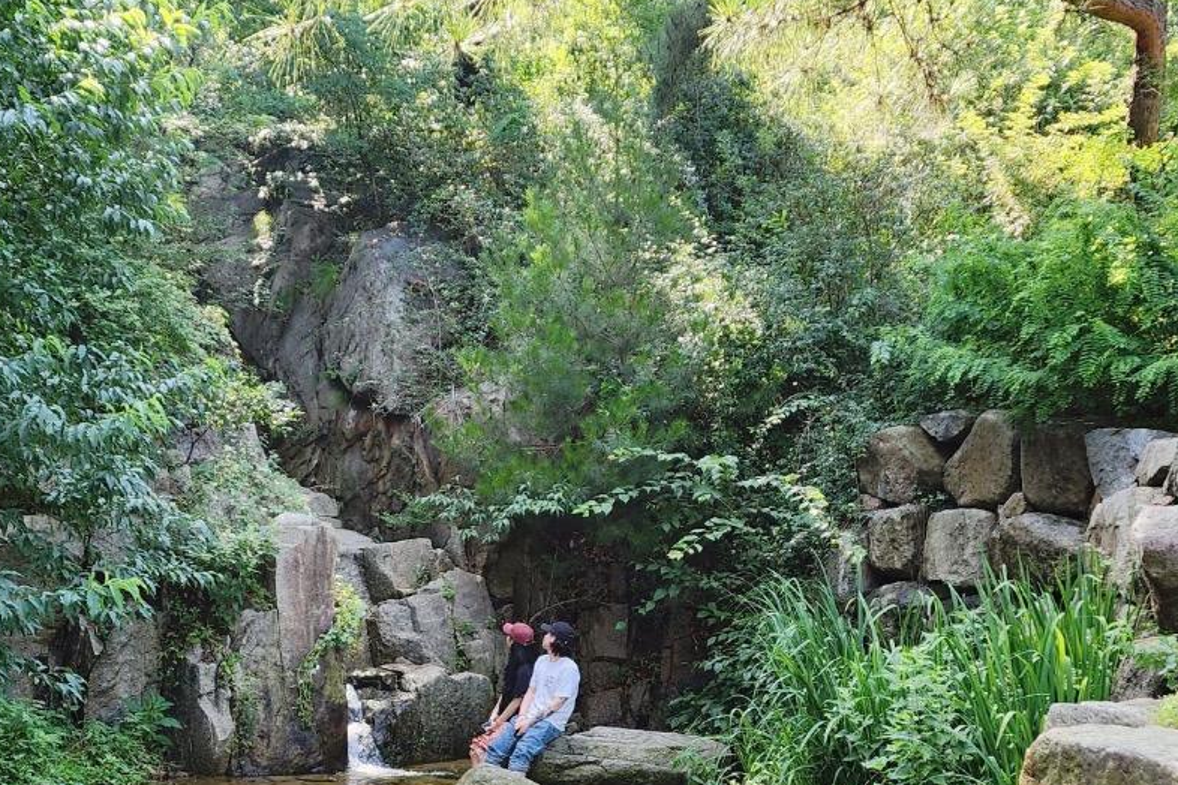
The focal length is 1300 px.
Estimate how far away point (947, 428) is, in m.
7.902
